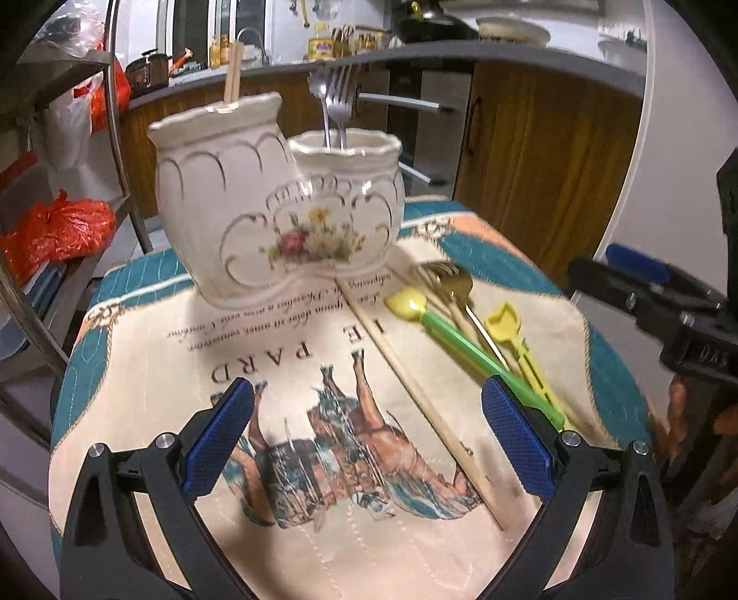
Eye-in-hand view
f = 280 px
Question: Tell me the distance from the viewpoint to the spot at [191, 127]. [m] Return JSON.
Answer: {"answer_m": 0.099}

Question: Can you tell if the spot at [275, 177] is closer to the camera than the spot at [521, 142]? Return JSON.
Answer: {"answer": true}

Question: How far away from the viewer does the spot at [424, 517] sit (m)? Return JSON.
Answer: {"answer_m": 0.097}

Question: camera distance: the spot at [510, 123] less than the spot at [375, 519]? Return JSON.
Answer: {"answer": false}

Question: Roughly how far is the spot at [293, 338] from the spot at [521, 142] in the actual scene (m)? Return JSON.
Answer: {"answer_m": 0.558}

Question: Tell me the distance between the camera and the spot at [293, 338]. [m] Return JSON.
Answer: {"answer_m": 0.170}

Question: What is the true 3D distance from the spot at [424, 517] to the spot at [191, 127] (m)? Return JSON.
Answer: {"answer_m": 0.210}

